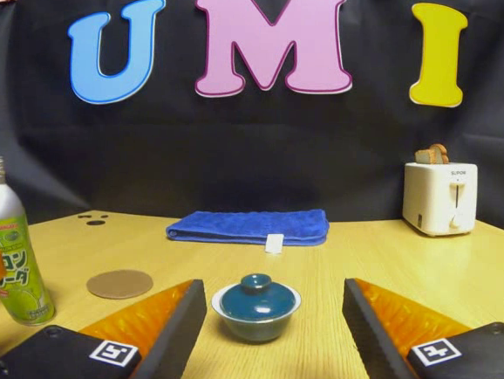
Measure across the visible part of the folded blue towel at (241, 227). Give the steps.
True span ≈ 36.4 cm
Edges: (166, 227), (329, 227)
Span in pixels = 329 − 166 = 163 px
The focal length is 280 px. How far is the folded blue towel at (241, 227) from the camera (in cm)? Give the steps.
Distance = focal length × true span ÷ span in pixels = 280 × 36.4 ÷ 163 = 62.5 cm
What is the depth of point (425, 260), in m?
0.40
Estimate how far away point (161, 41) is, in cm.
61.7
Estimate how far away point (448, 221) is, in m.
0.48
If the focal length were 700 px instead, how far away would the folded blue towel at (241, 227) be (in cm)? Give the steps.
Distance = focal length × true span ÷ span in pixels = 700 × 36.4 ÷ 163 = 156.3 cm
